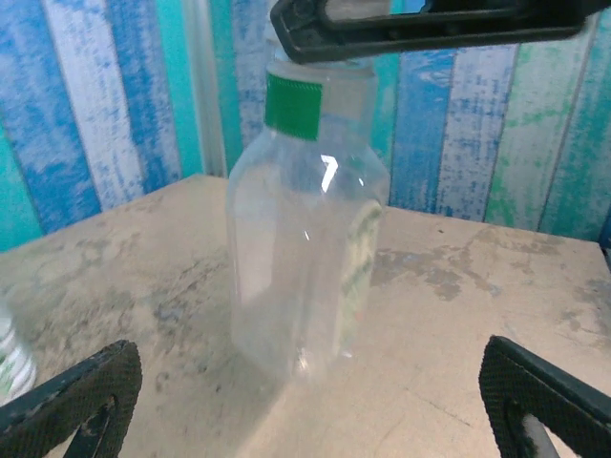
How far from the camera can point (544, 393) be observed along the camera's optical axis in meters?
0.071

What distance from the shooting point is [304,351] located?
0.178m

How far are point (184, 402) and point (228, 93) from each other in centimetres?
63.3

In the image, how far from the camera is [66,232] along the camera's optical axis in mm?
542

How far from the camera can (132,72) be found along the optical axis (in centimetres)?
62.9

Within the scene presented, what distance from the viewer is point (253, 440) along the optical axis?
0.252 meters

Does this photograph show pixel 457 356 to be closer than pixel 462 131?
Yes

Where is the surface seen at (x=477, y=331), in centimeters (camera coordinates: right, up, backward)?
(16.0, -9.6, -34.7)

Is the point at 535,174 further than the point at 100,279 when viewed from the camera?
Yes

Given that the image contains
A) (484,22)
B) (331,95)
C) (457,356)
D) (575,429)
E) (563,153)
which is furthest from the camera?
(563,153)

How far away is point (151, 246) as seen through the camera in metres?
0.501

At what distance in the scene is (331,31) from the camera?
10.6 cm

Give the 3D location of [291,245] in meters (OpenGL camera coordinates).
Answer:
(-0.006, -0.006, -0.150)

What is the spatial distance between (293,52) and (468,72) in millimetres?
526

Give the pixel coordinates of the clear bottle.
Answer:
[305, 258]

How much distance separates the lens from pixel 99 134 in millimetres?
598

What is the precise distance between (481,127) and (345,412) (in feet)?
1.559

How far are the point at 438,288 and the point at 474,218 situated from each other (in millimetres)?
270
